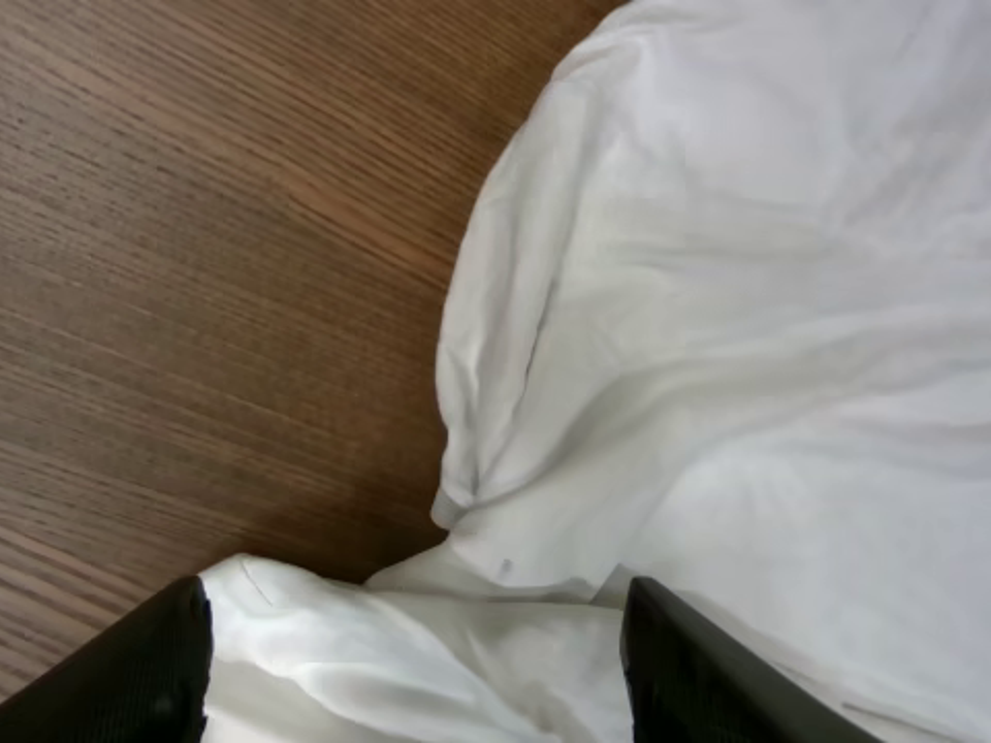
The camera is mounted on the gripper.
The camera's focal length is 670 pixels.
**Question:** Determine whether the white fabric at 762,333 is positioned to the right of the gripper in the frame.
**Answer:** Yes

**Question:** What's the approach-axis offset to the white fabric at 762,333 from the fingertips?
**Answer:** Looks like 5.7in.

